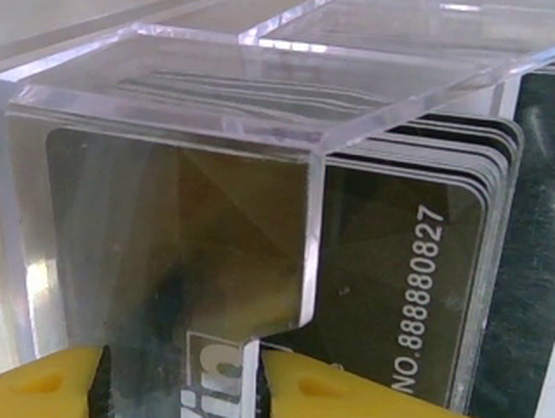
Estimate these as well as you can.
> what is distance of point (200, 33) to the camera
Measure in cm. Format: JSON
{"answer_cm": 11.0}
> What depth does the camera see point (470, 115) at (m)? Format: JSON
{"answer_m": 0.092}
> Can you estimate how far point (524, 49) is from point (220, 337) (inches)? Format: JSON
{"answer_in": 2.2}
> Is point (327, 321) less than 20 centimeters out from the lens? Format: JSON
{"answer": true}
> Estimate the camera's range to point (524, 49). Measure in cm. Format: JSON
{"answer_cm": 9.8}
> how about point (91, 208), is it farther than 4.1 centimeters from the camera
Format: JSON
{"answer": true}
